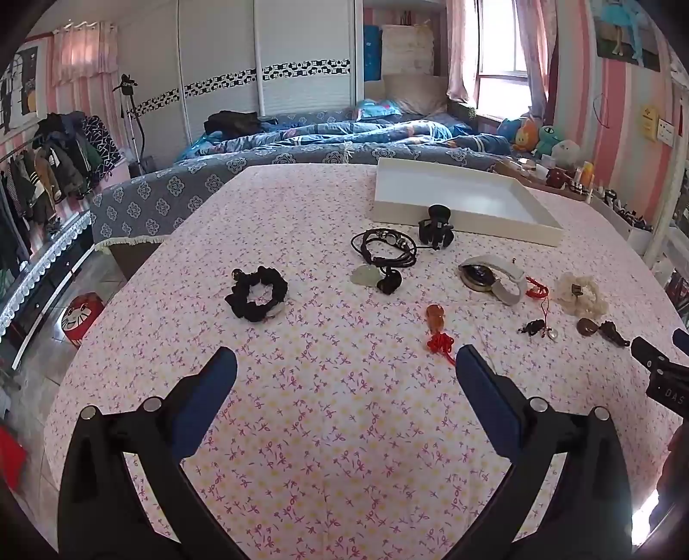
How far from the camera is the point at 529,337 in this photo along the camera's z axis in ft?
0.707

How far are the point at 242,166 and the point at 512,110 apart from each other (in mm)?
1968

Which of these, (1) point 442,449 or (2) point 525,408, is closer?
(2) point 525,408

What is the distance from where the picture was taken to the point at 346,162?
841 millimetres

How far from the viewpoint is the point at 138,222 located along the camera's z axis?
902 mm

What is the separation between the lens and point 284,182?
1.679 ft

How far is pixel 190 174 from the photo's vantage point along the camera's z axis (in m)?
0.816

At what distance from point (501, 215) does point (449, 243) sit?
181 millimetres

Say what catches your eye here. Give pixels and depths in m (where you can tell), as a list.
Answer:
- black gathered scrunchie (256, 292): 0.268 m
- red knotted cord (440, 343)
- shallow white rectangular tray (465, 203): 0.436 m

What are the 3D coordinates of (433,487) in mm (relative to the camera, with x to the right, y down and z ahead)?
(58, 138, 125)

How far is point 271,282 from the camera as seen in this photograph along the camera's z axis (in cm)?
27.2

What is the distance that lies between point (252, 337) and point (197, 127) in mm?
3148

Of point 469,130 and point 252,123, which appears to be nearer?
point 469,130

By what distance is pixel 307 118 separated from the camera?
7.137 feet

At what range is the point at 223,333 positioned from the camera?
0.226 meters

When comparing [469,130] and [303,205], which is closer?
[303,205]

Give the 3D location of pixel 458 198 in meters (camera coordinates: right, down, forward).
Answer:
(0.213, -0.143, 0.449)

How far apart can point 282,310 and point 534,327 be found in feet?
0.840
